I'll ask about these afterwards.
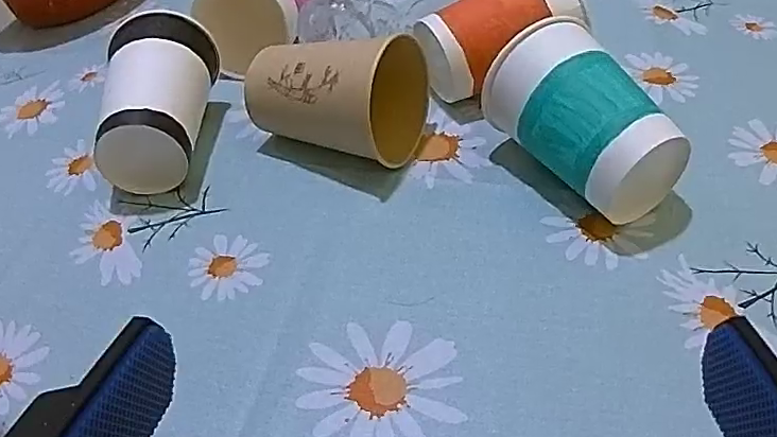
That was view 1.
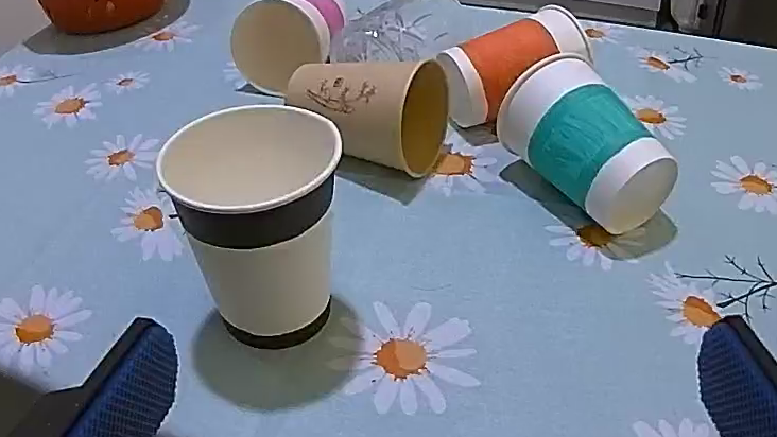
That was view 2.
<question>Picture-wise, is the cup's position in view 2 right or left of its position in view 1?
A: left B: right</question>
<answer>A</answer>
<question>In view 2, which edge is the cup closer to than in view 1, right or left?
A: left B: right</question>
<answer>A</answer>
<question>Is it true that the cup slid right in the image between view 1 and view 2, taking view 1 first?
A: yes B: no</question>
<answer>B</answer>
